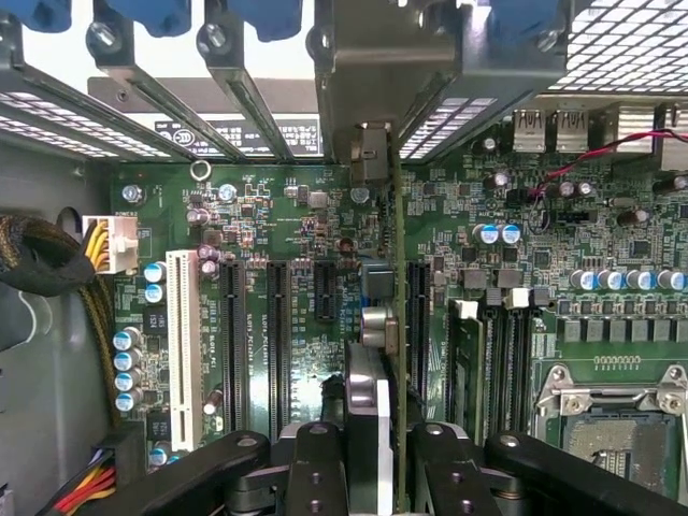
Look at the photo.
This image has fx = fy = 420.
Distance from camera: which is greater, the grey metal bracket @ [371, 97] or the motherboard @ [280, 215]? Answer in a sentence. The more distant is the motherboard.
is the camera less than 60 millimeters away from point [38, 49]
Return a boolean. false
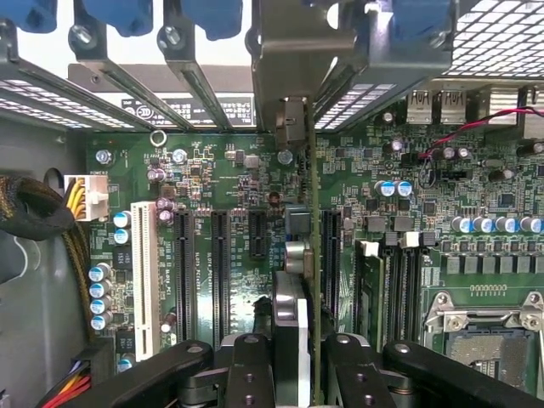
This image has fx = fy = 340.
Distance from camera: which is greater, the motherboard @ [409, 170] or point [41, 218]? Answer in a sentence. The more distant is the motherboard @ [409, 170].
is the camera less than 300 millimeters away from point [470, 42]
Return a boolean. true
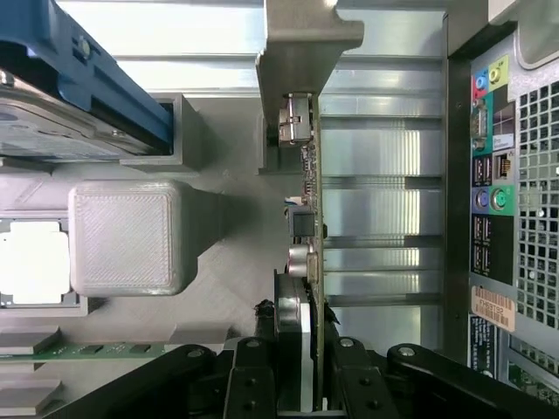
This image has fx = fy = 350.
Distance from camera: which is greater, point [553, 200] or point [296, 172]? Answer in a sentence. The more distant is point [296, 172].
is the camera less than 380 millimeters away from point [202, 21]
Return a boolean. true
